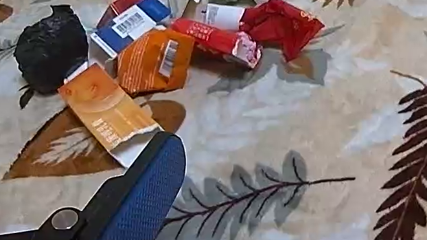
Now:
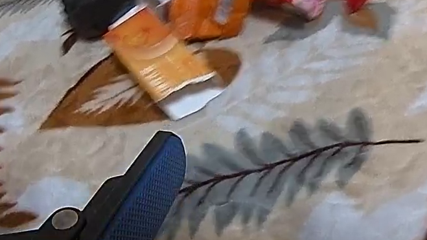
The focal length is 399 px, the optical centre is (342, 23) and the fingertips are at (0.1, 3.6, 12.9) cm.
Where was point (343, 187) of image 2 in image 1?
[280, 225]
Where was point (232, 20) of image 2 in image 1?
[175, 73]
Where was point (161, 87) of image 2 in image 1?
[111, 137]
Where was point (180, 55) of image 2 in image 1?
[128, 108]
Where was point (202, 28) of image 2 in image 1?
[148, 82]
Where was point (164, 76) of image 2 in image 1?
[114, 127]
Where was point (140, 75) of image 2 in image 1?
[92, 127]
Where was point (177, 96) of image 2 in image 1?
[126, 145]
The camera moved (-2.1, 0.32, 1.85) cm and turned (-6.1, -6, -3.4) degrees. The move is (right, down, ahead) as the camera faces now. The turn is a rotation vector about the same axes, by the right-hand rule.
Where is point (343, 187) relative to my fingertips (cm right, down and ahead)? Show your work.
Same point in image 1: (280, 225)
Lens distortion: too large to triangulate
Depth by eye ~ 22.4 cm
Right of the camera ~ 0.1 cm
Down from the camera ~ 9.8 cm
Offset = (right, down, depth) - fingertips = (0.1, 9.8, 22.4) - (0.1, 3.6, 12.9) = (0.0, 6.2, 9.5) cm
Is that point where the fingertips would close? no
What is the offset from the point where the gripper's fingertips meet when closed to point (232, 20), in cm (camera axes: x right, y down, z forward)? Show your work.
Same point in image 1: (175, 73)
Lens distortion: too large to triangulate
Depth by eye ~ 33.1 cm
Right of the camera ~ -9.4 cm
Down from the camera ~ -0.3 cm
Offset = (right, down, depth) - fingertips = (-9.4, -0.3, 33.1) - (0.1, 3.6, 12.9) = (-9.5, -3.9, 20.2) cm
Is that point where the fingertips would close? no
